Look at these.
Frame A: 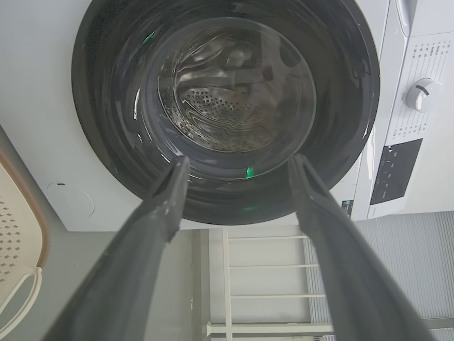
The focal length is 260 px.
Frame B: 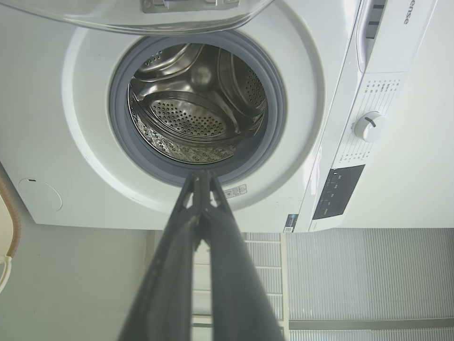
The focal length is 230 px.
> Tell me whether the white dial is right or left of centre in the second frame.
right
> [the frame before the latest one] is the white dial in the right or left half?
right
